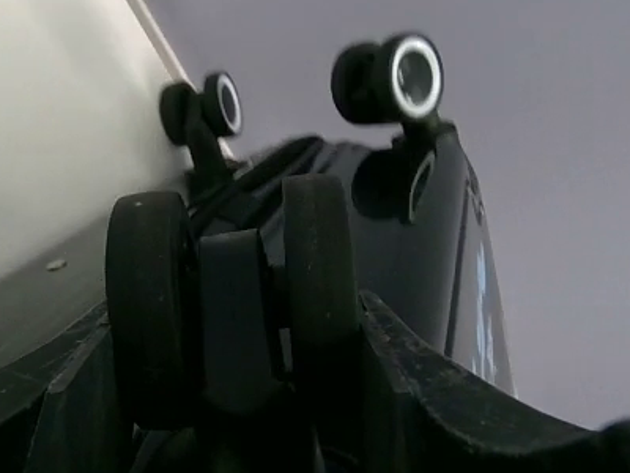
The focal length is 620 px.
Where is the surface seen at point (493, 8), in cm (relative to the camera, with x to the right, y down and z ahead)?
(13.7, -17.5, 48.3)

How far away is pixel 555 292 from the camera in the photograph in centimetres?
74.6

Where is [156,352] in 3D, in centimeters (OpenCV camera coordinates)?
(-3.2, 2.3, 12.3)

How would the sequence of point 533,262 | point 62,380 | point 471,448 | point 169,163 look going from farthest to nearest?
1. point 533,262
2. point 169,163
3. point 62,380
4. point 471,448

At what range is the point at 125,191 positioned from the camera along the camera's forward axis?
1.410 feet

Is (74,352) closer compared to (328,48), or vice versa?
(74,352)

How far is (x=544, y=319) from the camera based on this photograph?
2.585ft

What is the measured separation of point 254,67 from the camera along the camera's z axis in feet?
1.80

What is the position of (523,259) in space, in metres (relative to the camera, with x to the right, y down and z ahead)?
(0.233, 0.026, 0.707)

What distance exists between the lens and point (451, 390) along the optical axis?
8.9cm

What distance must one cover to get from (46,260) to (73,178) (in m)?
0.06

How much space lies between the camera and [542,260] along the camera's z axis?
0.70 metres

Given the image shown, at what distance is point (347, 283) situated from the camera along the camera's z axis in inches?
5.15

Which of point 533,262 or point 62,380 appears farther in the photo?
point 533,262

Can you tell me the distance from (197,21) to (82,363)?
468 millimetres

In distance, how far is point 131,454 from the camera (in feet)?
0.44

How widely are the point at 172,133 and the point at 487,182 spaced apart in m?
0.32

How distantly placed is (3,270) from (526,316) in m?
0.64

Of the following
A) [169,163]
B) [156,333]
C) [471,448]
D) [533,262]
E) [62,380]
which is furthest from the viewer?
[533,262]

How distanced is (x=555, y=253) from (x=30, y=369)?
0.67 metres

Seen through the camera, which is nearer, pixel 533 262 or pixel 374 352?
pixel 374 352

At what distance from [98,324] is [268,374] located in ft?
0.12

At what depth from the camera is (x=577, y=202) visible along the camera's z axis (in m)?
0.63
